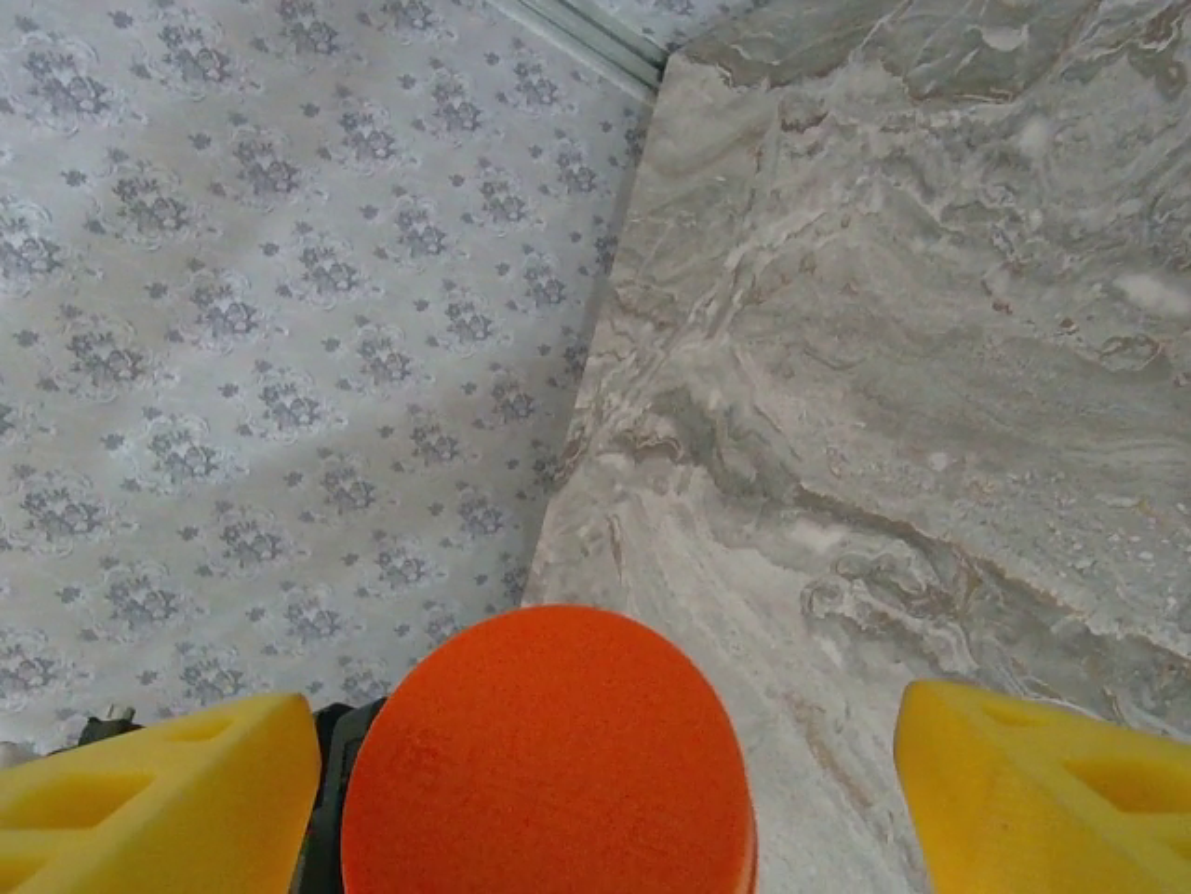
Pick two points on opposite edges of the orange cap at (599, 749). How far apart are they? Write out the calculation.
Physical size ≈ 4.8 cm
Edges: (361, 749), (739, 749)
Apparent size = 739 - 361 = 378 px
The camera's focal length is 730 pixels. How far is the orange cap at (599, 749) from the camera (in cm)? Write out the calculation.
Distance = focal length × physical size / apparent size = 730 × 4.8 / 378 = 9.3 cm
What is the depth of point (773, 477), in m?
0.455
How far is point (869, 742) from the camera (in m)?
0.363
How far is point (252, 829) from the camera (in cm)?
7.8
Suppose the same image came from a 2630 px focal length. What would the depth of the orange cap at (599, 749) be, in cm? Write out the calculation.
Distance = focal length × physical size / apparent size = 2630 × 4.8 / 378 = 33.4 cm
